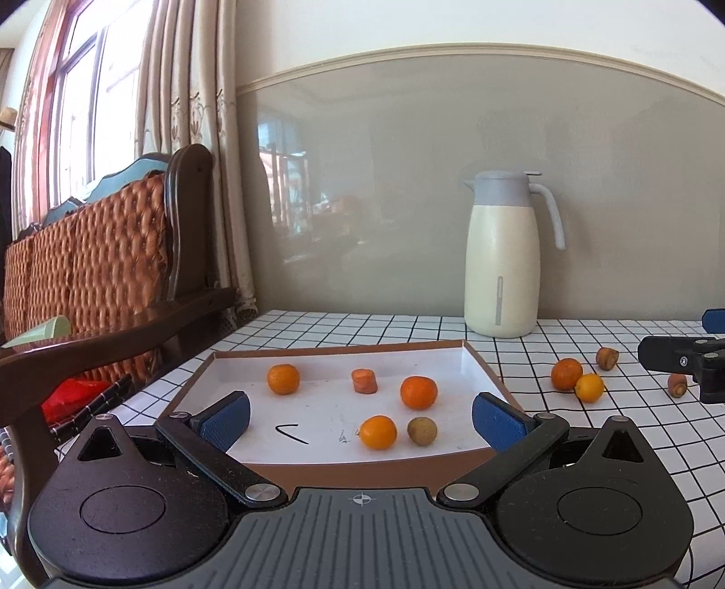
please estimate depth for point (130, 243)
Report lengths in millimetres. 624 mm.
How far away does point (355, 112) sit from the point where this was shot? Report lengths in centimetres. 61.6 cm.
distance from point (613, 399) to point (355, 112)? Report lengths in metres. 0.679 m.
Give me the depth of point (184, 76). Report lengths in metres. 0.605 m.
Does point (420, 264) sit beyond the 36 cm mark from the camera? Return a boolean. True
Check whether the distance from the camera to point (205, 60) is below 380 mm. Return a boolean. False
